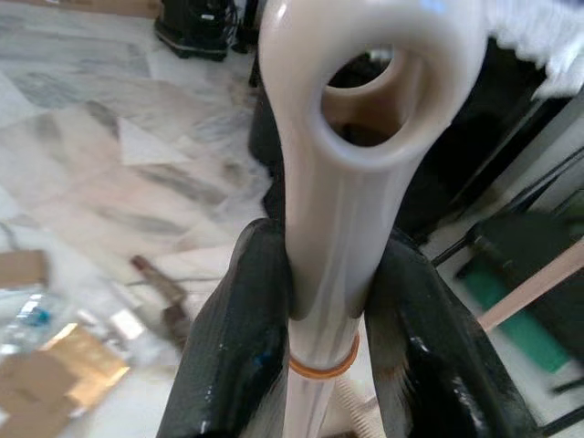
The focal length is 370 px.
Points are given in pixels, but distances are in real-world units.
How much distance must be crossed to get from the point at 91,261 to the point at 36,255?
0.343 ft

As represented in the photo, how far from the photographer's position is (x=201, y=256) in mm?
942

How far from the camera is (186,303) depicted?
2.788 ft

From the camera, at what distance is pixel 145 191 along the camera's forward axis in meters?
1.02

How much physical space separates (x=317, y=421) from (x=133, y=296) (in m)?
0.78

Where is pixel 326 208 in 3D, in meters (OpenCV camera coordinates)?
(0.005, -0.002, 0.065)

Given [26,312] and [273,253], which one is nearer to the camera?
[273,253]

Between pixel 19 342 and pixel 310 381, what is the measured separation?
2.553 ft

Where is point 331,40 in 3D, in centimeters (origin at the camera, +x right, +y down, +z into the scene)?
(0.6, -2.9, 6.1)

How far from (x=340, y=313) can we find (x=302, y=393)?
0.05m

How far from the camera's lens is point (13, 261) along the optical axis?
2.501ft

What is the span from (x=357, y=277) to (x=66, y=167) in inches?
43.74

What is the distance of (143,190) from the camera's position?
1.02m

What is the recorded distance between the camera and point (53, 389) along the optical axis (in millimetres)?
631

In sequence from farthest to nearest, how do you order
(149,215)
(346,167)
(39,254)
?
(149,215)
(39,254)
(346,167)

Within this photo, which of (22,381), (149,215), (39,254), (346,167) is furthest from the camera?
(149,215)

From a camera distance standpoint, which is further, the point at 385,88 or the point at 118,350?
the point at 118,350

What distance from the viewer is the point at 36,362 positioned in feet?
2.13

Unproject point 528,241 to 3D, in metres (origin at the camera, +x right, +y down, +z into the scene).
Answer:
(0.518, 0.053, 0.816)

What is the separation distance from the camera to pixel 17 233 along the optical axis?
0.83 m

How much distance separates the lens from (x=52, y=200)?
2.983ft

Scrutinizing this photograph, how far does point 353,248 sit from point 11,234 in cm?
99.5
